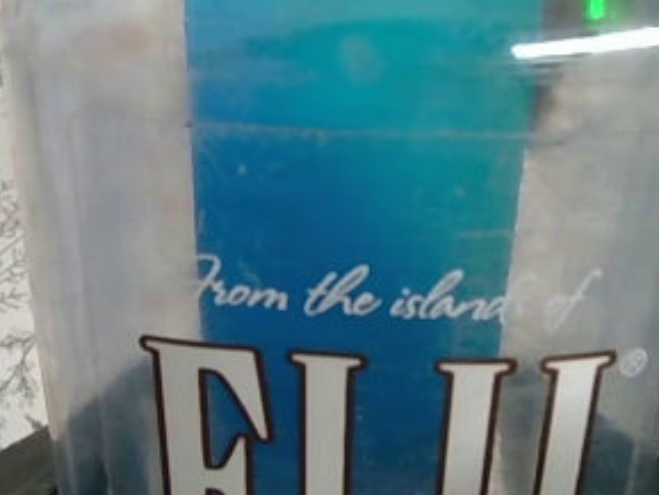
How far off is the spot at (x=354, y=185) from whoever took this picture?
56 mm
How far off is the spot at (x=90, y=466) from whoever took this picture?
71 mm
How far off is the spot at (x=336, y=274) from whoever took this picture?
58 mm
How far off is the spot at (x=562, y=372) from whoever took this picture?
61 mm
